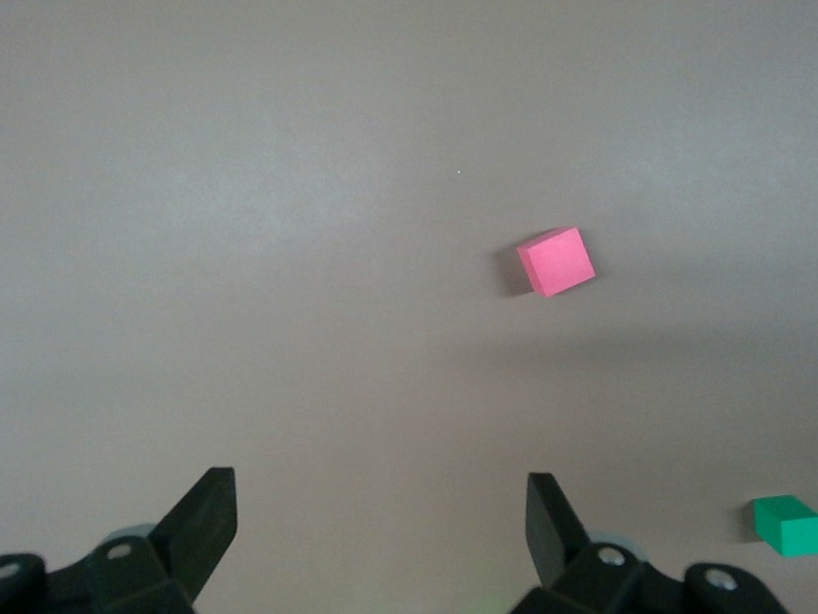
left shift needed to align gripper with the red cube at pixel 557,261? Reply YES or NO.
NO.
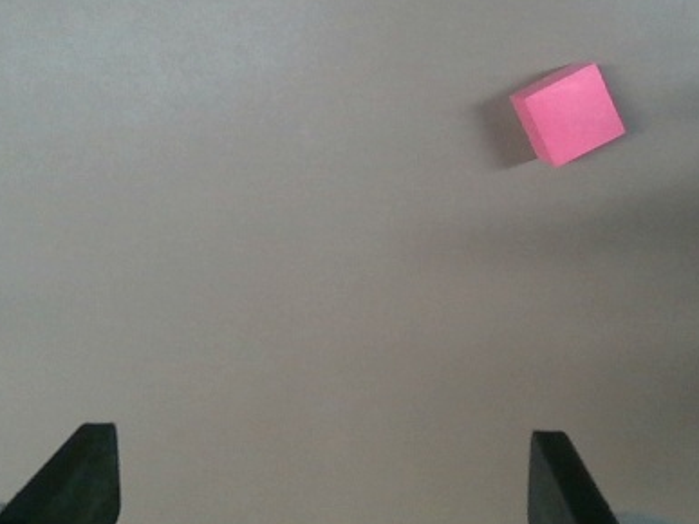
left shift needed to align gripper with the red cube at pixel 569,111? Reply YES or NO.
NO.
